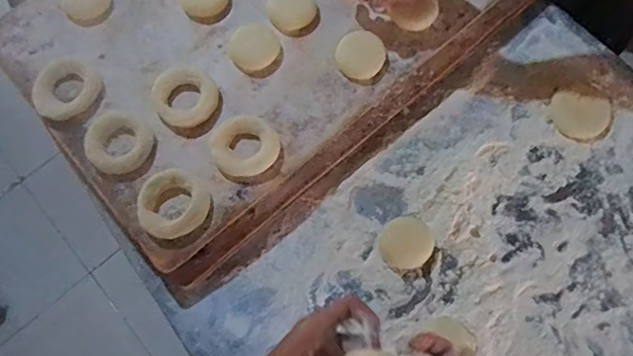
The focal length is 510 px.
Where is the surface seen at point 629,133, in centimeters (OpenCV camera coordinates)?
(37.3, -5.3, 60.2)

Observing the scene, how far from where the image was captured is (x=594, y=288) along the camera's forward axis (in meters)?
0.547

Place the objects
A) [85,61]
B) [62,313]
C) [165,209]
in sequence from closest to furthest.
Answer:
[165,209]
[85,61]
[62,313]

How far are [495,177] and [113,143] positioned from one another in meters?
0.445

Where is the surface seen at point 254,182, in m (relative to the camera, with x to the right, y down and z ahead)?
(-0.068, 0.005, 0.561)

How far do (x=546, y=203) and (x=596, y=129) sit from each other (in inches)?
4.47

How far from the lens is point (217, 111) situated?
59.0 centimetres

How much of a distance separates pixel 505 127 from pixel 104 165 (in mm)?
475

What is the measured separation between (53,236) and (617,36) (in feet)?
5.242

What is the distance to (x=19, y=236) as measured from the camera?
1.611 m

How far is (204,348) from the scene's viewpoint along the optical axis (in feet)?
1.802

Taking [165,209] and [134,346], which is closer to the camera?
[165,209]

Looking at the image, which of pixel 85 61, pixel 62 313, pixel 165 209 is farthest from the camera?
pixel 62 313

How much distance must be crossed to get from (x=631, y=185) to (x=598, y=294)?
0.448 feet

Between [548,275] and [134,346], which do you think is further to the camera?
[134,346]

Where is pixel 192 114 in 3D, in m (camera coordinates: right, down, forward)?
(-0.145, -0.073, 0.589)

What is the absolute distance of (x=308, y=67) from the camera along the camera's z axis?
0.606 m

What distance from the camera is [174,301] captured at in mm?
568

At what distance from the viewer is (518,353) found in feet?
1.738

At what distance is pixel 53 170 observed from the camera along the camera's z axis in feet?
5.449

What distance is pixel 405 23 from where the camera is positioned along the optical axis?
616 mm

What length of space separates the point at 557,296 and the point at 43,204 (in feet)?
5.179

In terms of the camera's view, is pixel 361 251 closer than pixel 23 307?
Yes
